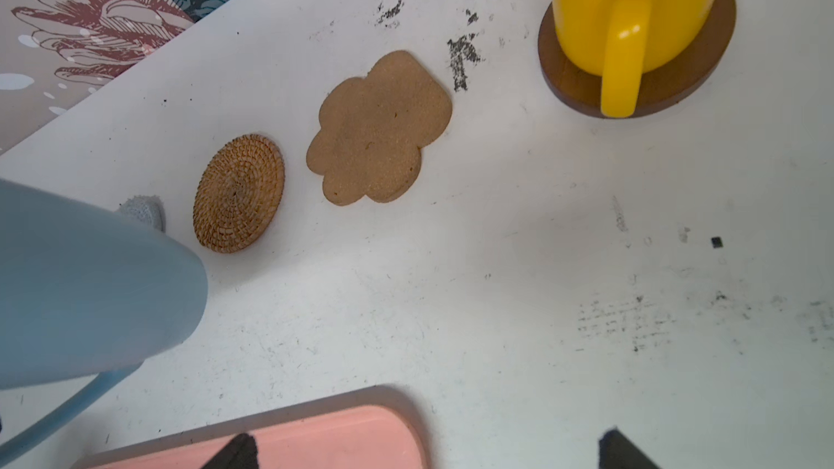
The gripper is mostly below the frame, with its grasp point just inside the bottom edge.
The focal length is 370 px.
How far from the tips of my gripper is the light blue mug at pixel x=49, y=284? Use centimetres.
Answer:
16.4 centimetres
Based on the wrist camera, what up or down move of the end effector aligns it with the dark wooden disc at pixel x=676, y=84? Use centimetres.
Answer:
6.7 centimetres up
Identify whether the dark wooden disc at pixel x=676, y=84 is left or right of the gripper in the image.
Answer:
right
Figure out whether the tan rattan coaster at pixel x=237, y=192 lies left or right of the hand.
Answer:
left
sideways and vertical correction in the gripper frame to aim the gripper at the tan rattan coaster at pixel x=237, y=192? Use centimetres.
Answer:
17.6 centimetres left, then 2.8 centimetres down
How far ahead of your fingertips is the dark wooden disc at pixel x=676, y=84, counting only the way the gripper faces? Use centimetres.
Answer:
16.7 centimetres
